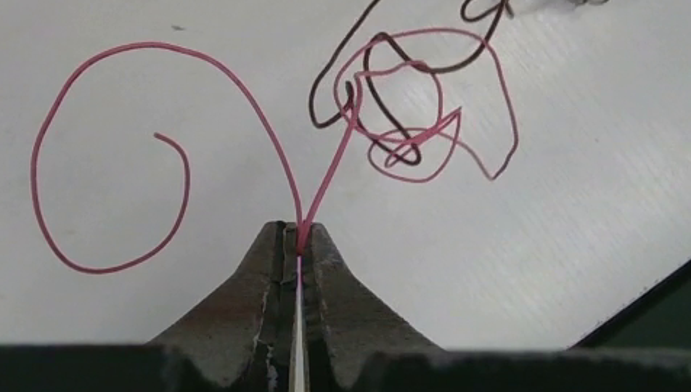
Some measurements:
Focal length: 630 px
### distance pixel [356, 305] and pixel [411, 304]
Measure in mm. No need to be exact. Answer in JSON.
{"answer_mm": 268}

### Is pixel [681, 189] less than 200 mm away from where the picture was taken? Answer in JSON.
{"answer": false}

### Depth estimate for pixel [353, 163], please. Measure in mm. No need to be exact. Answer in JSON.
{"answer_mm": 349}

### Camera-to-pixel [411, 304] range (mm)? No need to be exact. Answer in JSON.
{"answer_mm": 356}

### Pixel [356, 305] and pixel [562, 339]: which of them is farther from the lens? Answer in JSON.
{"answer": "pixel [562, 339]"}

